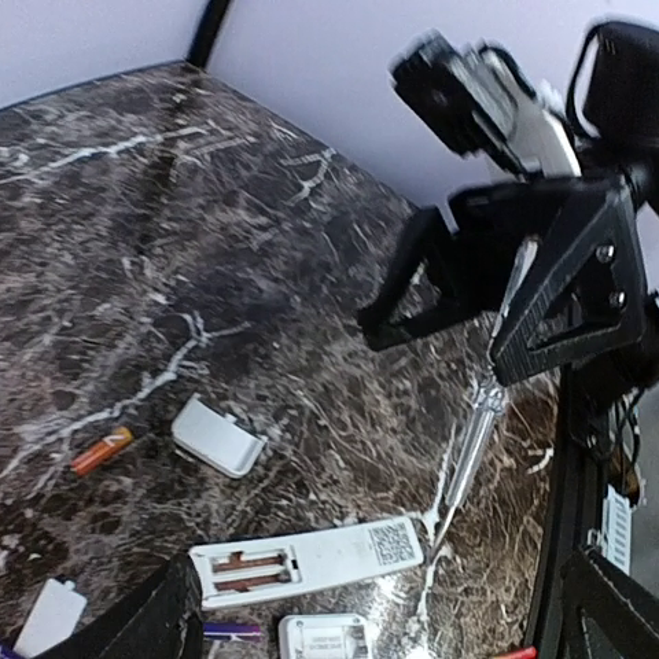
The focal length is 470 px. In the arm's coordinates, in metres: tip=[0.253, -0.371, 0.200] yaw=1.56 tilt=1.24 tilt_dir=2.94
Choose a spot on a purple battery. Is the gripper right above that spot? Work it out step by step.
Purple battery: pixel (232, 630)
Spot straight below the gripper: (223, 641)
Gap right in the picture ≈ 0.005 m
Gap up in the picture ≈ 0.007 m
Picture right, in the arm's axes = (cos(yaw), sin(yaw)) = (cos(1.56), sin(1.56)) = (0.011, 1.000)
Picture up, in the arm's axes = (-sin(yaw), cos(yaw)) = (-1.000, 0.011)
Move = gap right × picture right + gap up × picture up = 0.005 × (0.011, 1.000) + 0.007 × (-1.000, 0.011) = (-0.007, 0.005) m
Target = tip + move = (0.253, -0.371) + (-0.007, 0.005) = (0.246, -0.366) m
Length of the move = √((-0.007)² + 0.005²) = 0.009 m
Lined up (within 0.02 m)? 0.009 < 0.02, so yes
